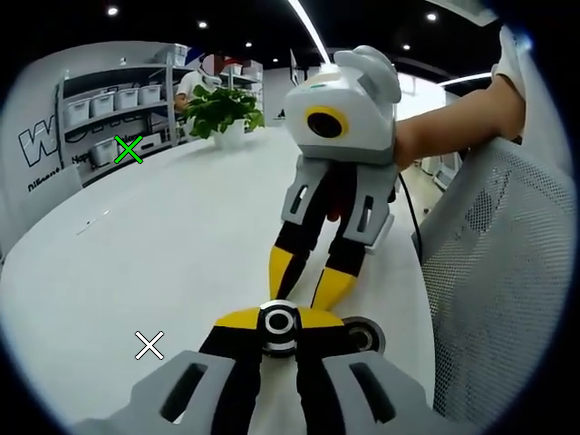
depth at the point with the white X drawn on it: 4.0 in
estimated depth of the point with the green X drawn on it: 61.9 in
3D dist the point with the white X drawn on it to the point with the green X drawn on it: 97.9 in
